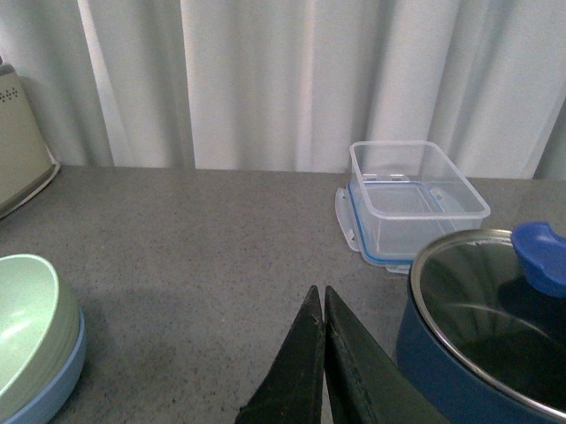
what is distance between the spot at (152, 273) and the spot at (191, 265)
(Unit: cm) Around 4.4 cm.
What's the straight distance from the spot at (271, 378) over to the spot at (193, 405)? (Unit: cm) Around 24.4 cm.
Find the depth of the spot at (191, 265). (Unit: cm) Around 41.2 cm.
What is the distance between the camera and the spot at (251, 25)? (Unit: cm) Around 52.1 cm.
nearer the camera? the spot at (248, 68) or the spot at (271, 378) The spot at (271, 378).
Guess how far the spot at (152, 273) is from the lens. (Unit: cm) Around 40.0 cm.
